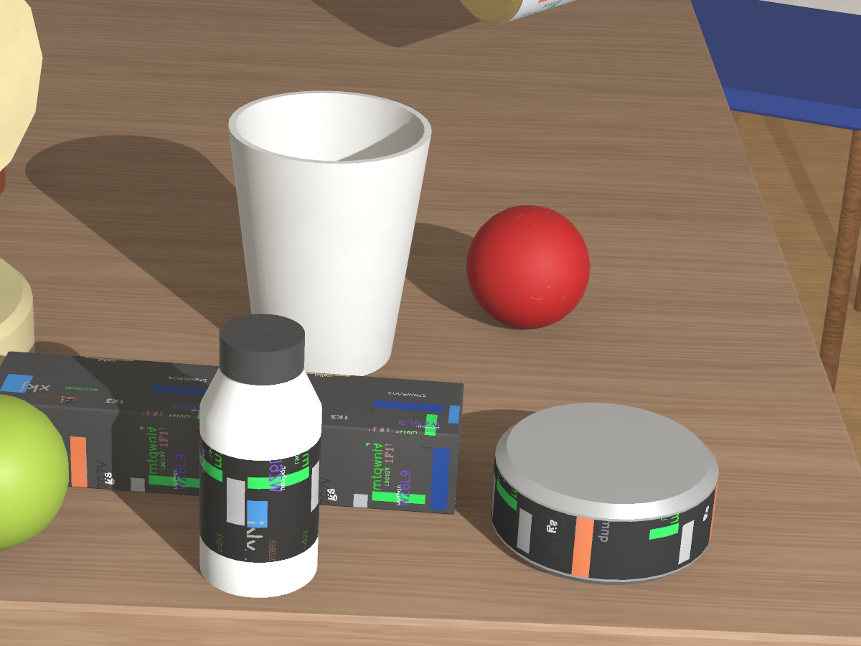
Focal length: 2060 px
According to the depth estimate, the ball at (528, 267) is 0.918 metres from the camera.
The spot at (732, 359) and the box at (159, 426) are 0.281 metres apart.
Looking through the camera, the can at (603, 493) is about 0.755 metres away.
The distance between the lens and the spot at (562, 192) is 1.104 metres.
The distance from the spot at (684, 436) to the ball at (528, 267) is 0.150 metres.
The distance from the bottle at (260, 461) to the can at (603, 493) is 0.128 metres.
